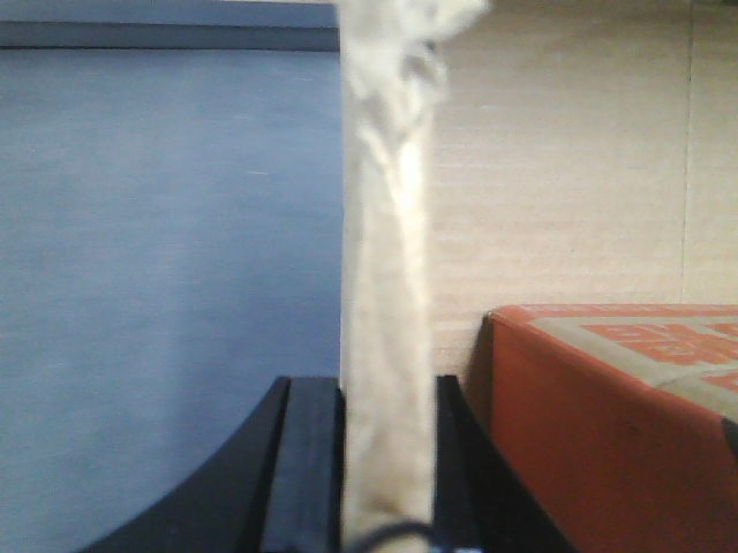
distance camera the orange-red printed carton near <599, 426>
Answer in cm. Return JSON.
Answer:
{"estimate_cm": 15.9}
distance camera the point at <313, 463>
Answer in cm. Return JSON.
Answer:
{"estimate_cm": 8.7}
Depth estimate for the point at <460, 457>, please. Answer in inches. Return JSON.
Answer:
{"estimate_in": 3.5}
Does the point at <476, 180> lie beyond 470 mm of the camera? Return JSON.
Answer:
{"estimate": false}
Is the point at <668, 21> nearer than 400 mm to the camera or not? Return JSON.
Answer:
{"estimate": true}
